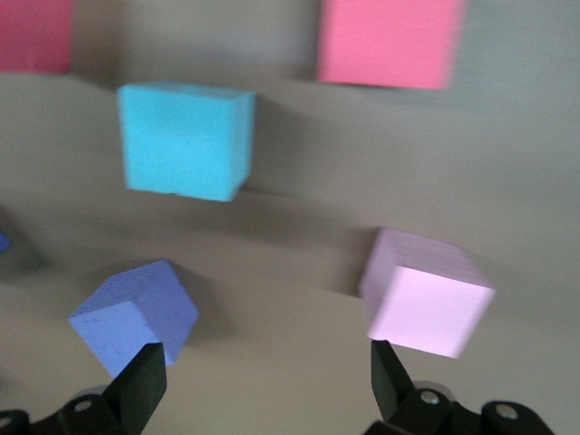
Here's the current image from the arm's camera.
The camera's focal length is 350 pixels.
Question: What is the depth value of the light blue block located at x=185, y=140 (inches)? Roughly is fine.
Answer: about 8 in

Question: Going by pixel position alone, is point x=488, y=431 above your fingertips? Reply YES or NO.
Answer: NO

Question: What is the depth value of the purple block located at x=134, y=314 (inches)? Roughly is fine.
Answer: about 10 in

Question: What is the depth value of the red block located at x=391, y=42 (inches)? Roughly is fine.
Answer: about 7 in

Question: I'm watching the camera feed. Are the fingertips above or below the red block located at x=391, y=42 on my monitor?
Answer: below

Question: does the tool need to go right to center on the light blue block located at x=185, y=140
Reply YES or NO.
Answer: NO

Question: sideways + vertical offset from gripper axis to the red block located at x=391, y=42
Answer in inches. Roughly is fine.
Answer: 2 in right and 6 in up

